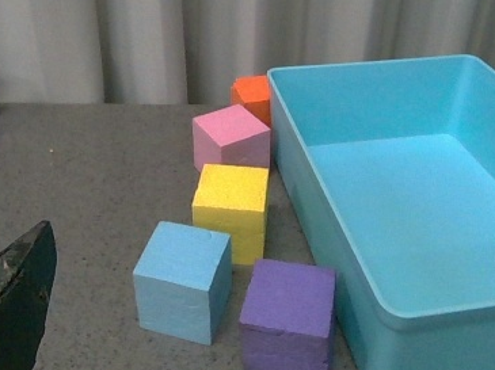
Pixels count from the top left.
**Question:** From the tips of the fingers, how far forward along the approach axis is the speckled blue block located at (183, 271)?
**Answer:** 201 mm

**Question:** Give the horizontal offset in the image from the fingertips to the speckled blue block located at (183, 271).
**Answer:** 36 mm left

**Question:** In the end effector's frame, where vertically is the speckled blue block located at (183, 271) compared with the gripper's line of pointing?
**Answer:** 219 mm down

